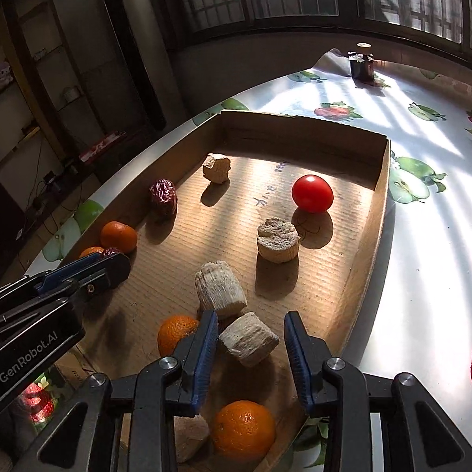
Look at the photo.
Prompt: Starting at the beige chunk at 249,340 in the picture, would you move down or up to reach the red tomato at 312,194?
A. down
B. up
Response: B

Prompt: Considering only width, is the red tomato at 312,194 too wide to pass between fingers opened to 20 millimetres?
A. No
B. Yes
Response: B

Prompt: Centring the red tomato at 312,194 horizontally in the frame: does it need to travel right or left?
A. left
B. right
Response: A

Prompt: Moving the red tomato at 312,194 so it sits at the shallow cardboard tray at 271,150: farther from the camera, or closer to the camera?
A. farther
B. closer
Response: A

Prompt: Express, in the camera's frame, the shift needed to bring the shallow cardboard tray at 271,150 to the location of the beige chunk at 249,340: left/right, up/down, forward/back.
A. 24 millimetres left / 157 millimetres up / 131 millimetres back
B. 24 millimetres right / 157 millimetres up / 131 millimetres back
C. 24 millimetres left / 157 millimetres down / 131 millimetres back
D. 24 millimetres right / 157 millimetres down / 131 millimetres back
Response: C

